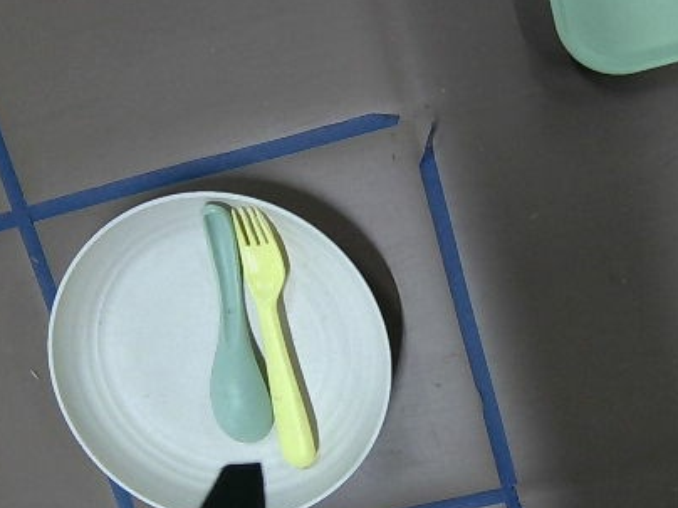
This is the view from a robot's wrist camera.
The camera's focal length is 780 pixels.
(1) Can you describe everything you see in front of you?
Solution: A round white plate holding a grey-green spoon and a pale yellow fork sits on a dull grey-brown surface. Strips of blue tape mark out lines around the plate. Part of a light green object with a rounded corner shows at the top right, and a dark tip pokes in at the bottom edge.
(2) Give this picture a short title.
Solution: Plate with Cutlery and Blue Tape
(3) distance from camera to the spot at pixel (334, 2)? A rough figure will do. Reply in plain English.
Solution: The image puts the spot at pixel (334, 2) at a depth of 0.42 m.
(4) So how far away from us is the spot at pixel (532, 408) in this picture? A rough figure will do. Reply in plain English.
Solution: The distance between the lens and the spot at pixel (532, 408) is 0.46 m.
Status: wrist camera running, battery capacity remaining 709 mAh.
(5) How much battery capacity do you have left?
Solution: I have 709 mAh of battery capacity remaining.
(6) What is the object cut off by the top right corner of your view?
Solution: It's a light green object with a rounded corner, possibly a tray or dish, but only part of it is visible.
